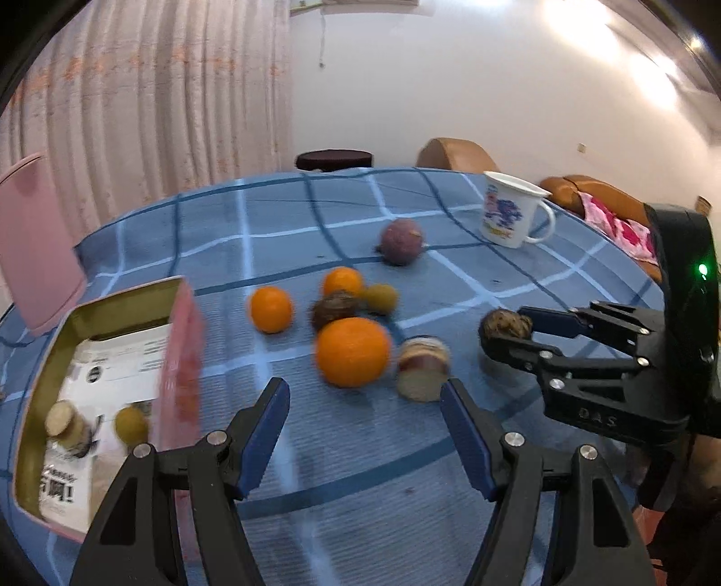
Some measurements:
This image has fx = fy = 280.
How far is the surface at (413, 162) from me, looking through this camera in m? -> 2.288 m
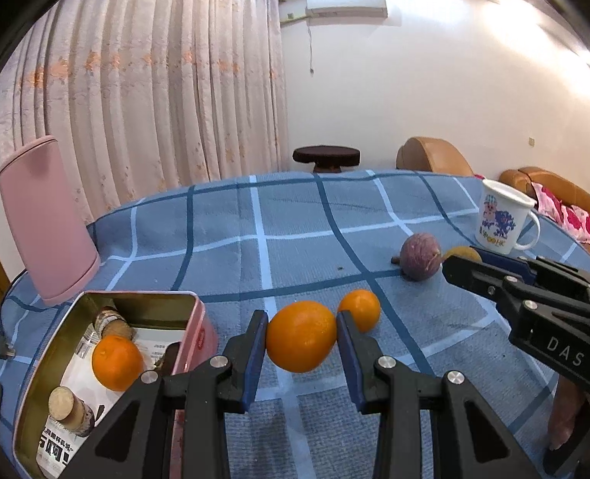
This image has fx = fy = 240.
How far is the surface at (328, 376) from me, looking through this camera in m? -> 0.147 m
